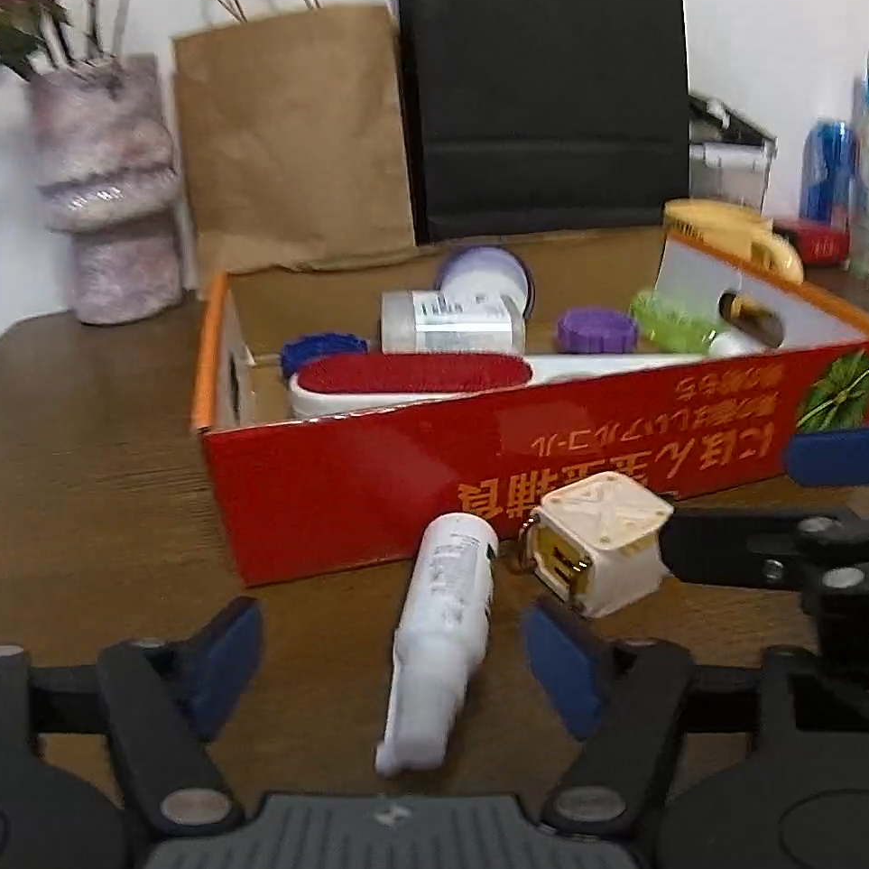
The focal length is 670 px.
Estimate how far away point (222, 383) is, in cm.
29.0
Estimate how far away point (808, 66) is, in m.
0.602
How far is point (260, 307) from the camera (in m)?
0.425
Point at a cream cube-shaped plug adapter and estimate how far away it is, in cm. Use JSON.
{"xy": [596, 554], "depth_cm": 21.4}
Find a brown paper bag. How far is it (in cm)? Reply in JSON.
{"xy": [291, 131], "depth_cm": 54.7}
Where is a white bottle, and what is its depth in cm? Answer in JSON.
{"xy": [445, 637], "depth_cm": 19.5}
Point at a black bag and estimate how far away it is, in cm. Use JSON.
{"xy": [542, 85], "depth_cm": 51.0}
